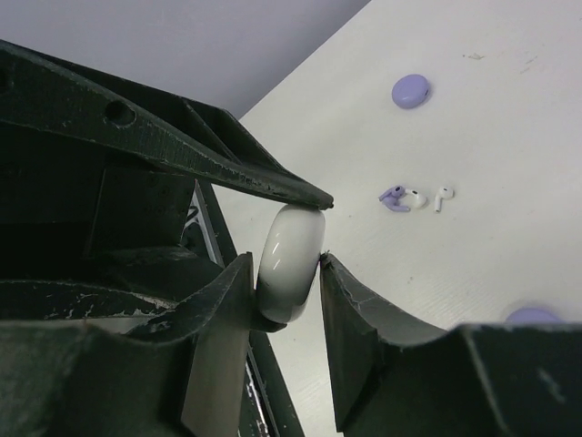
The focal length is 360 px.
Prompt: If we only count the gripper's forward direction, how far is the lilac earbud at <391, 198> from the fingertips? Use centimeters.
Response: 21.3cm in the pointing direction.

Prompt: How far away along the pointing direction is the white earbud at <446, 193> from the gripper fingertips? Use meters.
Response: About 0.193m along the axis.

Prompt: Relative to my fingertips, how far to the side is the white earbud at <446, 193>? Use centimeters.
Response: Looks like 17.8cm to the right.

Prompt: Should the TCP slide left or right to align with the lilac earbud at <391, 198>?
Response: Should be right.

